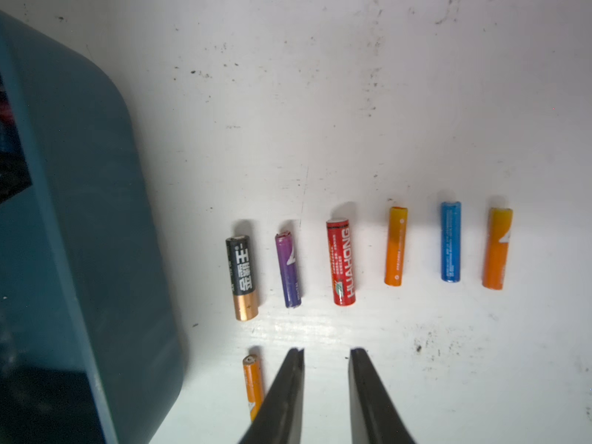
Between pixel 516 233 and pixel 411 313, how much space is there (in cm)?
7.4

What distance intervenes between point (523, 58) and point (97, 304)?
23.2 cm

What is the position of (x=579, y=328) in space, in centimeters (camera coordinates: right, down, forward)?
(16.8, 5.9, 13.2)

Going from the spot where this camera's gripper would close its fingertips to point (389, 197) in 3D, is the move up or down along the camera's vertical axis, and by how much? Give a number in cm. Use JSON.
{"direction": "up", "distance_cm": 6.4}

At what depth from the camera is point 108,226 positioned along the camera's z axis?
0.416 ft

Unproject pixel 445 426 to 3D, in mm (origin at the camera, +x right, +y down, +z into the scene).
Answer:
(100, 126, 156)

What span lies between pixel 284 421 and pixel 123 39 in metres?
0.196

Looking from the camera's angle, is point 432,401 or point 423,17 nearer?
point 423,17

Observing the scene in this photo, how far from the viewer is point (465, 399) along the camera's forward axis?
15.1 centimetres

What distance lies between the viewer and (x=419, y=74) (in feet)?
0.418

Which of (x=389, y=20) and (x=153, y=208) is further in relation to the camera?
(x=153, y=208)

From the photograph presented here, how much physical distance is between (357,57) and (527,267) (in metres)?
0.148

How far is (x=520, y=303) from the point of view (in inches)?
5.34

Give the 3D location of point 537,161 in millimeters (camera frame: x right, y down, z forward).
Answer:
(132, -31, 123)

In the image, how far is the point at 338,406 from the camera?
0.167 meters

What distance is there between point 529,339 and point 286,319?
14.9 cm

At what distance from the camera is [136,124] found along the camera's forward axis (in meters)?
0.160

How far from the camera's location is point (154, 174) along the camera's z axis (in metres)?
0.163

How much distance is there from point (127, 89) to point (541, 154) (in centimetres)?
23.8

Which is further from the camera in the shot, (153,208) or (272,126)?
(153,208)

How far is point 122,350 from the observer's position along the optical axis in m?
0.128

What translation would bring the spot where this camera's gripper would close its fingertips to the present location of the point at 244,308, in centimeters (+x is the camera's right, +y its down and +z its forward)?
(-4.0, -0.2, 5.9)

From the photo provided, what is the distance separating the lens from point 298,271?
15.6cm

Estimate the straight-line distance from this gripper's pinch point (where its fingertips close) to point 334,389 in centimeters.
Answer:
9.0

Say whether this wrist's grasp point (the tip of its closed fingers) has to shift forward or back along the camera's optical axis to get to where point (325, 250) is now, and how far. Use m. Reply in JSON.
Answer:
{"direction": "forward", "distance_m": 0.056}
